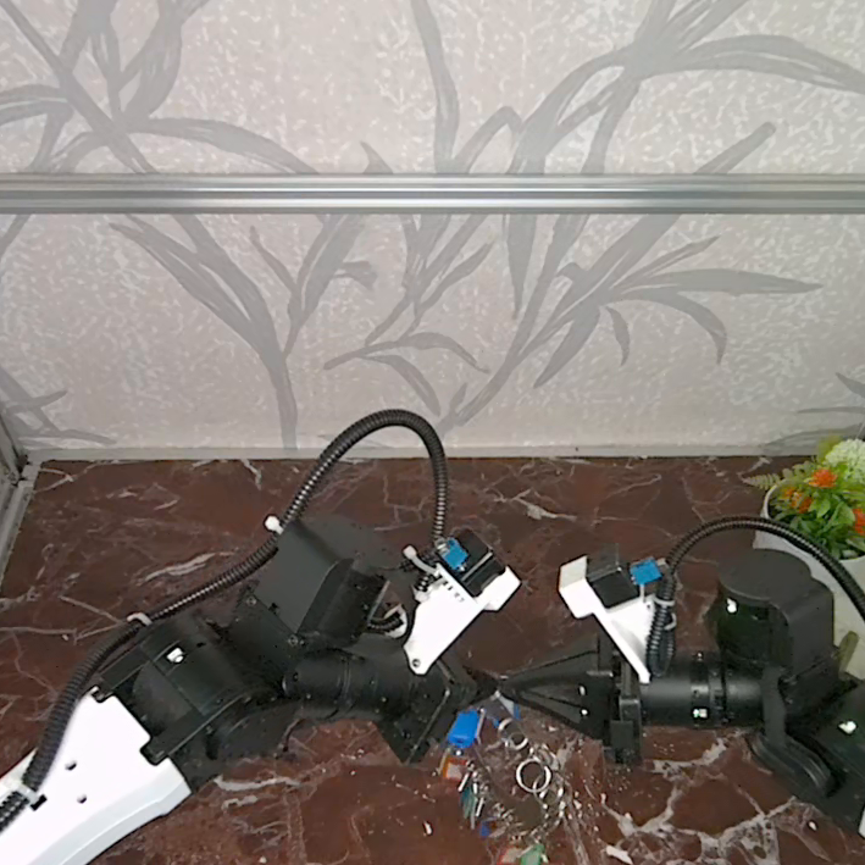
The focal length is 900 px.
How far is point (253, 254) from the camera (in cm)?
105.4
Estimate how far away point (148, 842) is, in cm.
89.6
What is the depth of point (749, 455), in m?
1.260
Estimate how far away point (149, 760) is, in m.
0.445
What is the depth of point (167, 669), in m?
0.474
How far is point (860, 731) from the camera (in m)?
0.550
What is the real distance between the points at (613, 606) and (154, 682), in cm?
30.5
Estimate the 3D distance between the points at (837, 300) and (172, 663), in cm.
98.1
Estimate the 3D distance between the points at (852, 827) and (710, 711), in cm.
10.9
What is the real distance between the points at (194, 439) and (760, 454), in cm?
80.3
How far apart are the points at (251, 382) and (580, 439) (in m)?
0.467
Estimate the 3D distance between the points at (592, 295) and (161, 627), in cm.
79.1
